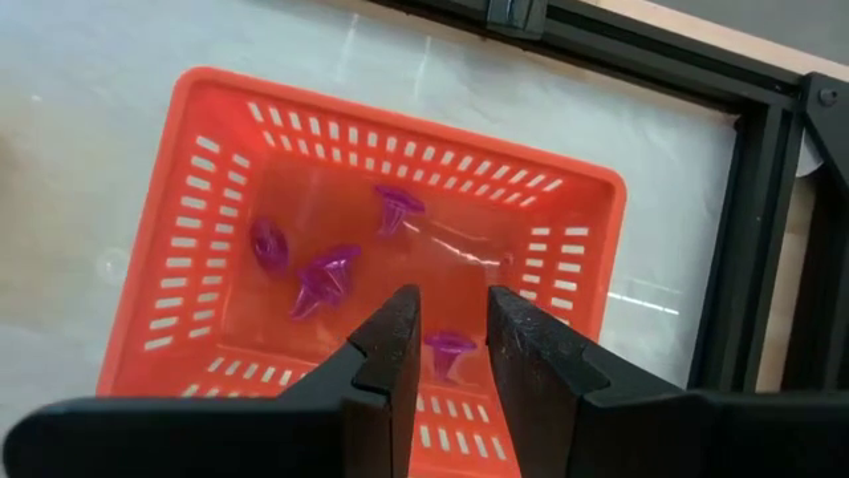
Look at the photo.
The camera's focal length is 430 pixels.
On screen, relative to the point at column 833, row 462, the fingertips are higher.
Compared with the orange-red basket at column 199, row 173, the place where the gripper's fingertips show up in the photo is lower.
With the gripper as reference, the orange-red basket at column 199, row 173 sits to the left.
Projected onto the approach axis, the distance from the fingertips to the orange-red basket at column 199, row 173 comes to 5.1 cm.
